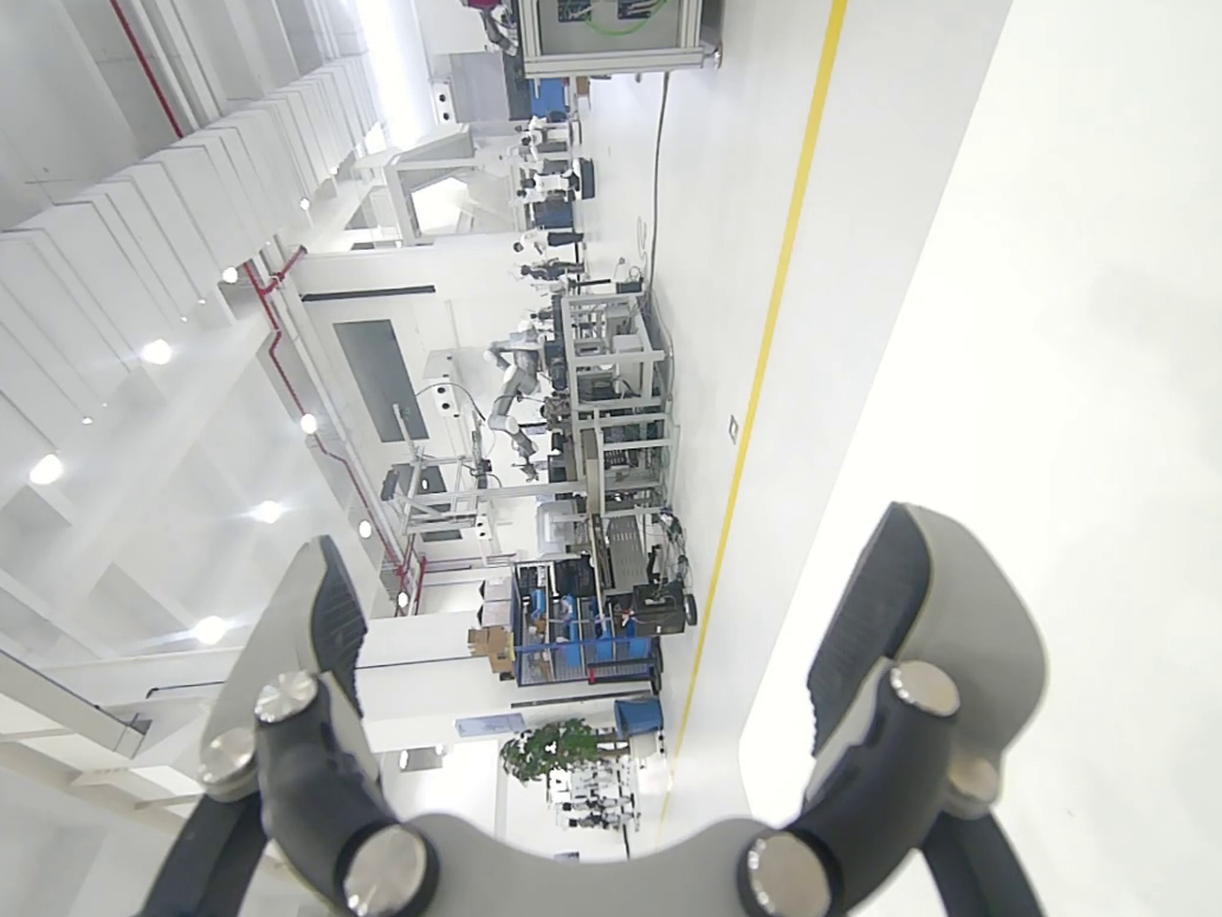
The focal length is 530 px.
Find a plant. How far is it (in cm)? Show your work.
Location: (564, 743)
Endpoints: (503, 764), (596, 733)
Apparent span = sqrt((596 - 503)^2 + (764 - 733)^2) = 98 px
True span: about 111.1 cm
Distance from the camera = focal length * true span / apparent span = 530 * 111.1 / 98 = 600.8 cm
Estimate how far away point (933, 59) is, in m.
1.226
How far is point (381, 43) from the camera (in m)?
5.930
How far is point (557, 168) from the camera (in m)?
6.414
